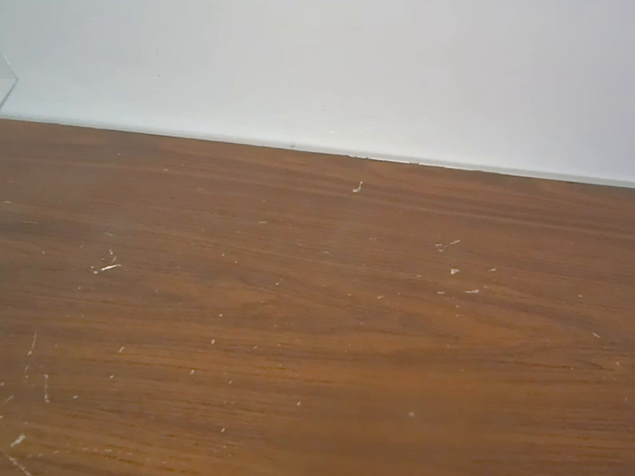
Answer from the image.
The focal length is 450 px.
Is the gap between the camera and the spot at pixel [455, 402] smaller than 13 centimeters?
No
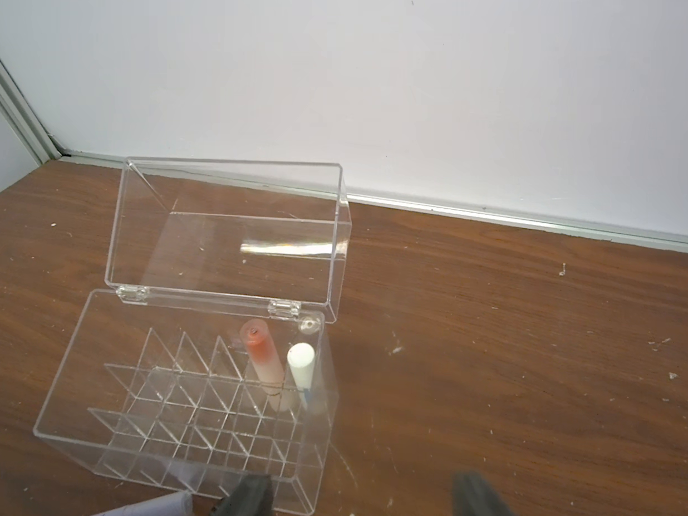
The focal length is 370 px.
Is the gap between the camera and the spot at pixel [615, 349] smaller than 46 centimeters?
Yes
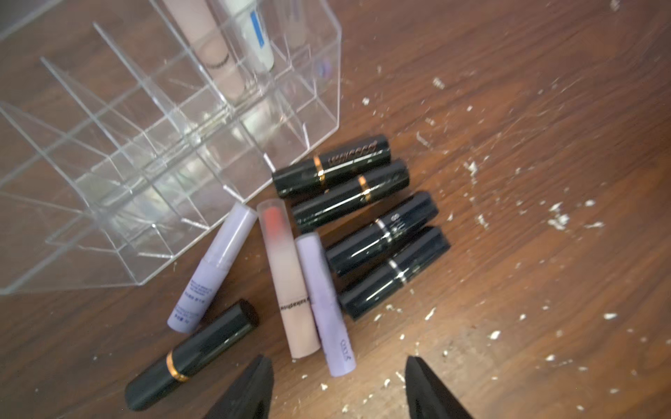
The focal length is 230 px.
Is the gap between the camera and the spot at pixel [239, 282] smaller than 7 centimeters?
No
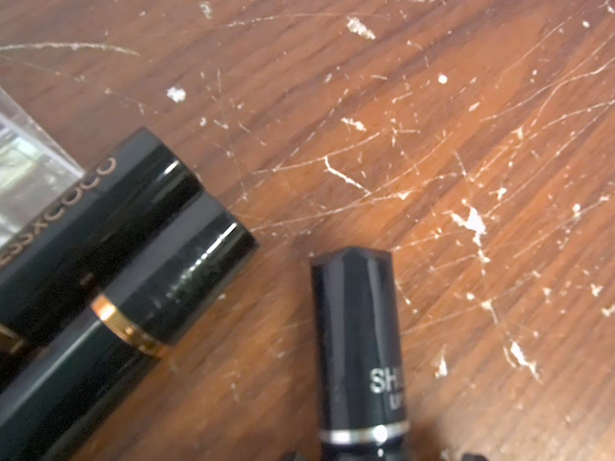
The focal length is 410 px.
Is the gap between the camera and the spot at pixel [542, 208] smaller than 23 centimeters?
Yes
